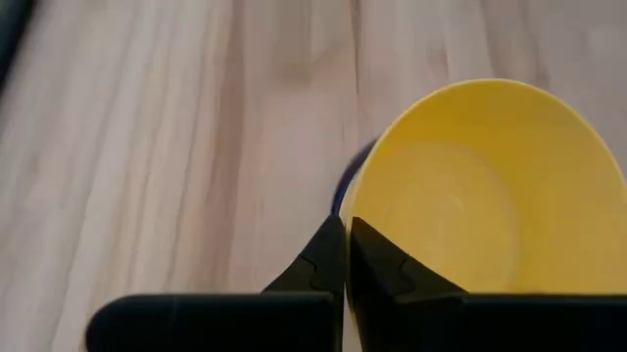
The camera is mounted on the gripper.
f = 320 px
At what distance from the camera does point [181, 205] appear? Answer in cm. Digits only.
Answer:
28.9
Work out how far point [21, 86] is from the camera's viewpoint. Answer in cm. Digits only.
Answer:
35.5
Which has the lower depth value, point [155, 278] or point [234, 144]?
Answer:
point [155, 278]
What's the z-distance of point [536, 19] from the camera? Answer in cm. Digits only.
Answer:
33.5
How much farther than point [500, 202] is point [473, 74] from the camera? Answer in cm. Digits only.
Answer:
16.5
In the actual world, point [500, 202] is how far from point [234, 144]? Answer in cm. Digits only.
Answer:
23.4
